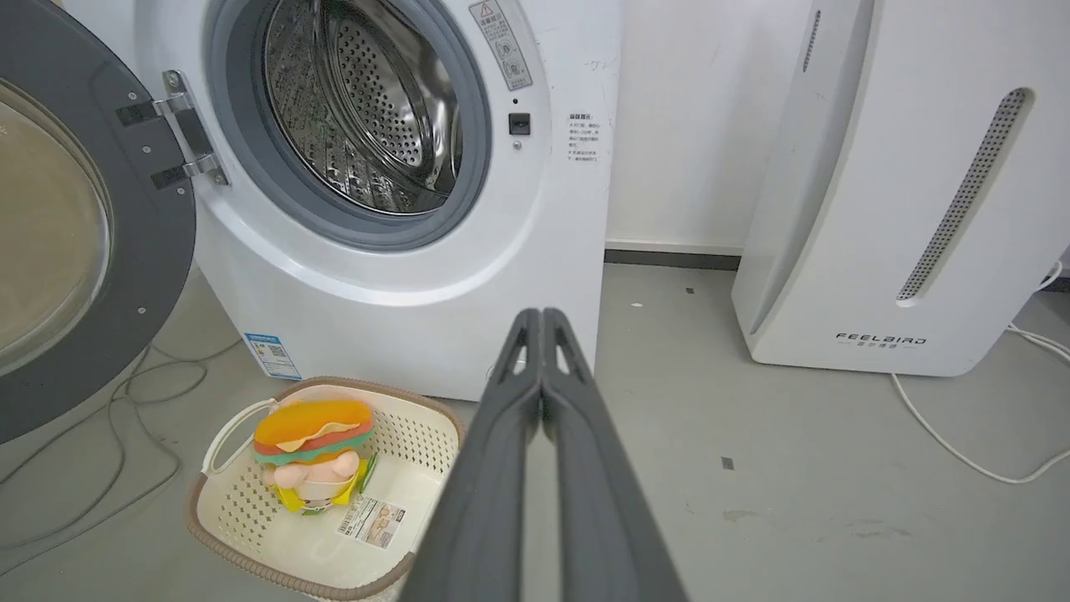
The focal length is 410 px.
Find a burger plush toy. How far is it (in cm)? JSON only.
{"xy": [310, 436], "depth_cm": 51.1}
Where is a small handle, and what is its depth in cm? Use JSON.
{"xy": [257, 406], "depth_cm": 53.4}
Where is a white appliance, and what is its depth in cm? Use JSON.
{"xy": [908, 239], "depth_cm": 54.9}
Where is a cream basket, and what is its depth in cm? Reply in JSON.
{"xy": [298, 550], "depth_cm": 53.6}
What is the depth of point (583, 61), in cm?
36.4
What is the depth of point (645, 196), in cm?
94.2
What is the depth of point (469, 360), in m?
0.630
